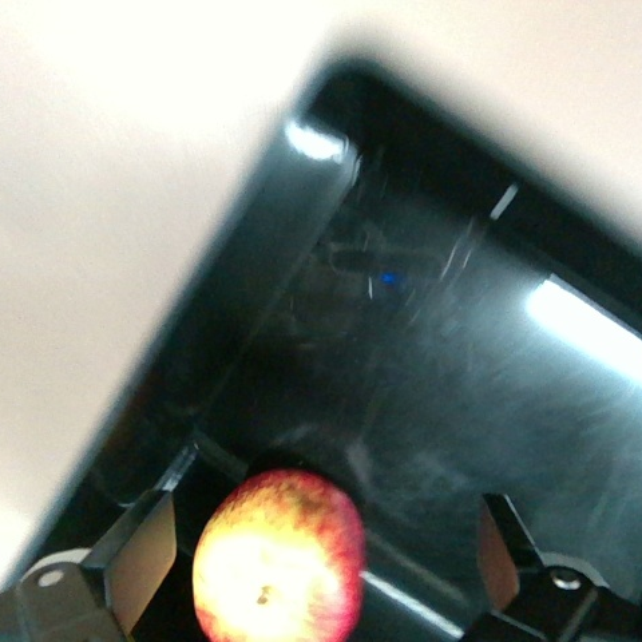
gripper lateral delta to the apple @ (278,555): Left by 0.6 inches
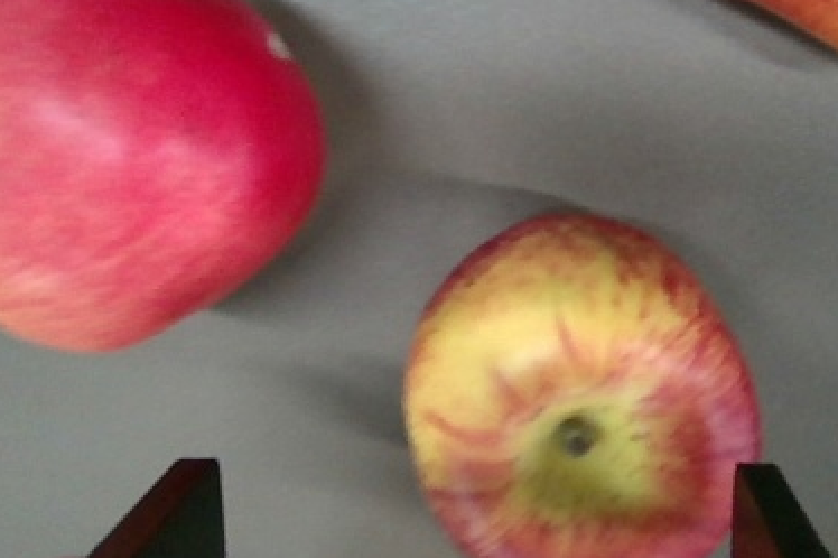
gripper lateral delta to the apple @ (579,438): Right by 0.8 inches
